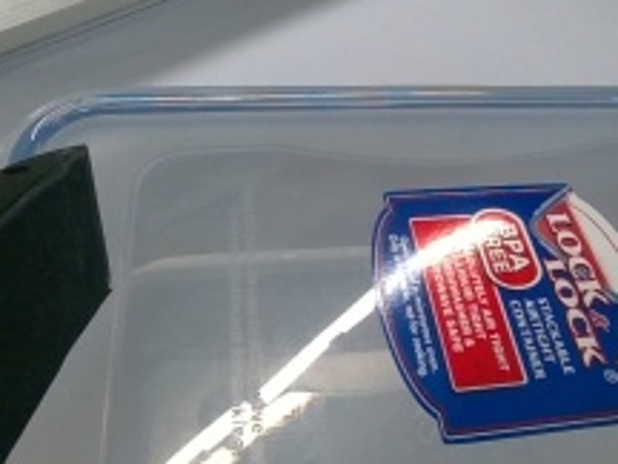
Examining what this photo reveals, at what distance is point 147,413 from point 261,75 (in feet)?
0.466

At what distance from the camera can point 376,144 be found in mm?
234

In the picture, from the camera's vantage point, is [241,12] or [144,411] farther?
[241,12]

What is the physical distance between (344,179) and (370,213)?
0.018m

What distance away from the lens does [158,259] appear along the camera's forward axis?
197mm

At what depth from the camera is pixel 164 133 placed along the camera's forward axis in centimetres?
22.9

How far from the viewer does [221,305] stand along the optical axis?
18.9 centimetres

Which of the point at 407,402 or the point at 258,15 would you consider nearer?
the point at 407,402

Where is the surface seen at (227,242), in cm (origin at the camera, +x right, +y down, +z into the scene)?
(-2.6, 0.3, 20.3)

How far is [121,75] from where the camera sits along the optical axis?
0.805ft

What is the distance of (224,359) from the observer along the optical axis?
17.8cm

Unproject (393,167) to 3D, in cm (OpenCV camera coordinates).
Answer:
(3.2, -2.4, 22.8)

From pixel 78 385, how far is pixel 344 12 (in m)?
0.198

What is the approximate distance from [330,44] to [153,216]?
0.380 feet

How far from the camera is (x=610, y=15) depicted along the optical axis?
0.976 feet

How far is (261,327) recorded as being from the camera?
0.185m

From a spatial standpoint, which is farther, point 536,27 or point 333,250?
point 536,27

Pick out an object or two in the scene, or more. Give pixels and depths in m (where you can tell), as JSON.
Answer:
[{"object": "lid", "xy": [304, 264], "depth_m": 0.200}, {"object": "red-and-blue sticker", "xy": [519, 307]}]
